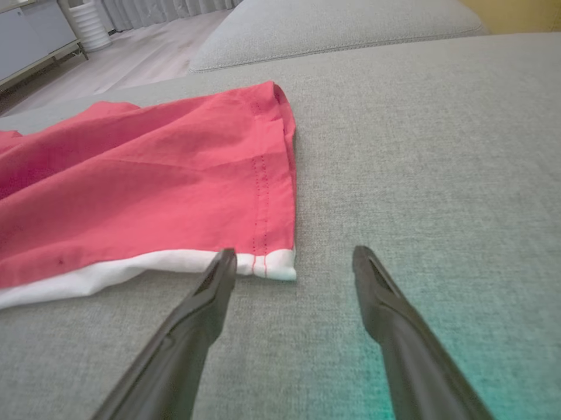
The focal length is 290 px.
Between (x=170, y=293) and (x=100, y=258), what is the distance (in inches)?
1.55

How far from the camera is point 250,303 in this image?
114mm

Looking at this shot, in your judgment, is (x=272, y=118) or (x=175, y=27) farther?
(x=175, y=27)

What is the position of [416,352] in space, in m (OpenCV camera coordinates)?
(0.031, 0.033, 0.063)

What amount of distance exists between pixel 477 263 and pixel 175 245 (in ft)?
0.418

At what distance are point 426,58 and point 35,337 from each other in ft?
1.093

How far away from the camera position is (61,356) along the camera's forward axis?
115mm

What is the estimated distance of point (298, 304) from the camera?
111 millimetres

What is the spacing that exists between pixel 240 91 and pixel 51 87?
2.625 metres

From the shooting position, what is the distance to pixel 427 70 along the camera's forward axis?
23.6 cm

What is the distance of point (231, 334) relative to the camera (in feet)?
0.354

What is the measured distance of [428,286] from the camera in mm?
105

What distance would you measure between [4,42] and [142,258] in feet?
8.873

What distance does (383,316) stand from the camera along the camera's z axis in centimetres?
7.4

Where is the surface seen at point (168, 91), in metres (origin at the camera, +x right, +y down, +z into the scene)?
(-0.113, -0.120, 0.305)

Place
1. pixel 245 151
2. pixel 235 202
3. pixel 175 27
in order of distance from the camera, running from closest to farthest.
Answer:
pixel 235 202 < pixel 245 151 < pixel 175 27

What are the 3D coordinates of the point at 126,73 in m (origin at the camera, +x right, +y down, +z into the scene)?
(-1.018, -0.906, 1.994)

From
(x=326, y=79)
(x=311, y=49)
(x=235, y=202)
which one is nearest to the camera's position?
(x=235, y=202)

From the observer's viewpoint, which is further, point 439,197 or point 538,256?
point 439,197

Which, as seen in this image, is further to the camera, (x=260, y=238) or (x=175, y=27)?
(x=175, y=27)

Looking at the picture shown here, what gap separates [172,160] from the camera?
0.168 m

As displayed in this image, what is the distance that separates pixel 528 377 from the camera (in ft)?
0.261

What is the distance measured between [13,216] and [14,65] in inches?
103.08
